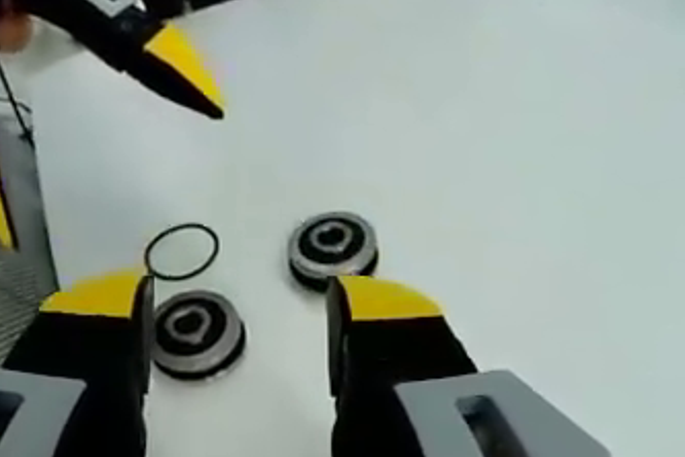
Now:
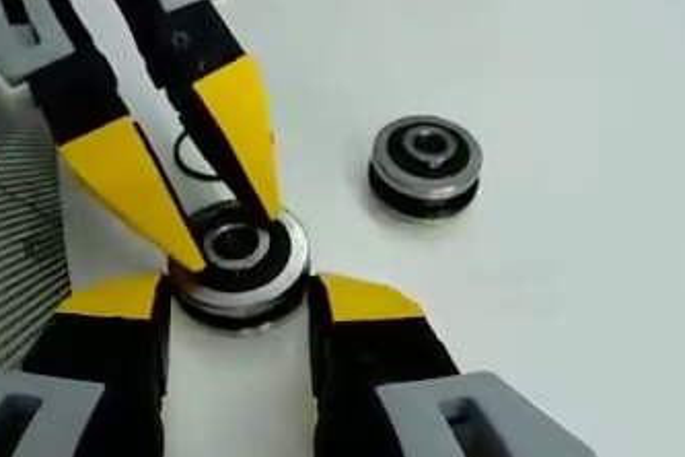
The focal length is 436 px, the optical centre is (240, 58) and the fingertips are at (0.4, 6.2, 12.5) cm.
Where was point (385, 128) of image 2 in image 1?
[302, 225]
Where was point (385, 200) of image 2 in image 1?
[303, 282]
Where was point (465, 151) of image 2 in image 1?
[361, 238]
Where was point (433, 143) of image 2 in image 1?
[333, 236]
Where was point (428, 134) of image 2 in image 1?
[330, 229]
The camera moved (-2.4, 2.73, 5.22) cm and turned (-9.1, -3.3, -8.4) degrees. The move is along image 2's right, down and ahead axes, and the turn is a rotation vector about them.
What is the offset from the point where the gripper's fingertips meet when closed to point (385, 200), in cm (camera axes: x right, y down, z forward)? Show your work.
Same point in image 1: (303, 282)
Lens distortion: too large to triangulate
Depth ≈ 14.0 cm
Right of the camera ≈ 5.0 cm
Down from the camera ≈ 5.0 cm
Offset = (right, down, depth) − fingertips = (5.0, 5.0, 14.0) − (0.4, 6.2, 12.5) = (4.6, -1.2, 1.5) cm
Between the fingers? maybe
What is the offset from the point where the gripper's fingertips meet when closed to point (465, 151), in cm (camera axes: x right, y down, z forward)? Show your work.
Same point in image 1: (361, 238)
Lens distortion: too large to triangulate
Depth ≈ 13.8 cm
Right of the camera ≈ 8.0 cm
Down from the camera ≈ 3.3 cm
Offset = (right, down, depth) − fingertips = (8.0, 3.3, 13.8) − (0.4, 6.2, 12.5) = (7.6, -2.9, 1.3) cm
Between the fingers? no
